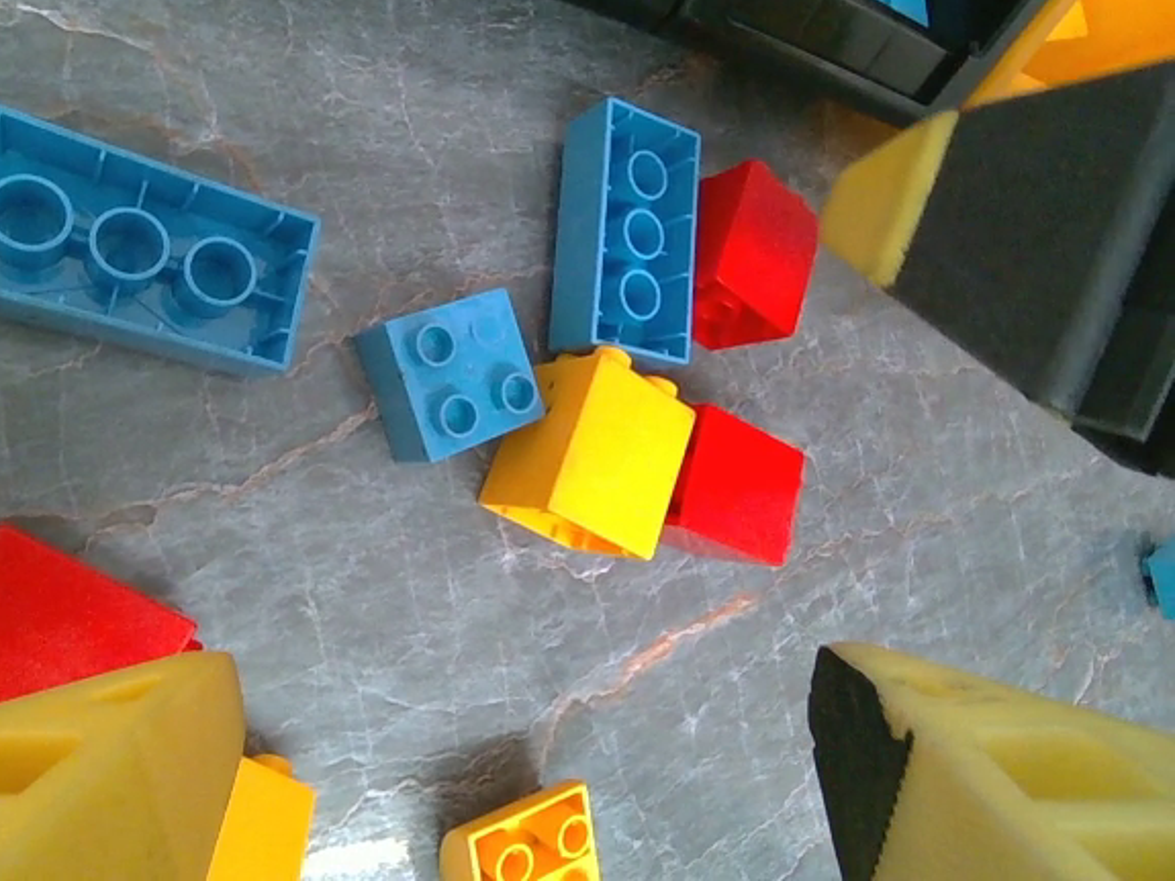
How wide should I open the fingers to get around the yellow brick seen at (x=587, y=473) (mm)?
36 mm
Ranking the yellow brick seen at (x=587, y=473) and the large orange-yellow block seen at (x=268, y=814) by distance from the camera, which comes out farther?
The yellow brick
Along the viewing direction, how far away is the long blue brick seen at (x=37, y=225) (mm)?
142 mm
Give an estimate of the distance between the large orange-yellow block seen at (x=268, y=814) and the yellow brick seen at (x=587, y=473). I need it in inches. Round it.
4 in
